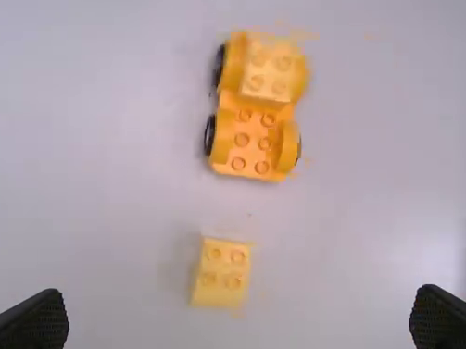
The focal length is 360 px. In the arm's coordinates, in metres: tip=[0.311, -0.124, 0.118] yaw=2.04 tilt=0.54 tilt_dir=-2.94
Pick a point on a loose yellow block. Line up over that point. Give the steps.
Loose yellow block: at (223, 273)
Where the gripper would land: (205, 243)
Offset right in the image ≈ 0.012 m
Offset up in the image ≈ -0.019 m
Image right, in the arm's axes = (cos(yaw), sin(yaw)) = (cos(2.04), sin(2.04)) = (-0.452, 0.892)
Image up, in the arm's axes = (-sin(yaw), cos(yaw)) = (-0.892, -0.452)
Move = offset right × image right + offset up × image up = 0.012 × (-0.452, 0.892) + (-0.019) × (-0.892, -0.452) = (0.012, 0.019) m
Goal = tip + move = (0.311, -0.124) + (0.012, 0.019) = (0.323, -0.105) m
Distance to move = √(0.012² + 0.019²) = 0.022 m
Lined up before the move (within 0.02 m)? 0.022 ≥ 0.02, so no
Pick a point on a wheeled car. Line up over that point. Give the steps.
Wheeled car: at (254, 128)
Where the gripper would land: (205, 243)
Offset right in the image ≈ 0.031 m
Offset up in the image ≈ 0.074 m
Image right, in the arm's axes = (cos(yaw), sin(yaw)) = (cos(2.04), sin(2.04)) = (-0.452, 0.892)
Image up, in the arm's axes = (-sin(yaw), cos(yaw)) = (-0.892, -0.452)
Move = offset right × image right + offset up × image up = 0.031 × (-0.452, 0.892) + 0.074 × (-0.892, -0.452) = (-0.080, -0.006) m
Goal = tip + move = (0.311, -0.124) + (-0.080, -0.006) = (0.231, -0.130) m
Distance to move = √((-0.080)² + (-0.006)²) = 0.080 m
Lined up before the move (within 0.02 m)? 0.080 ≥ 0.02, so no
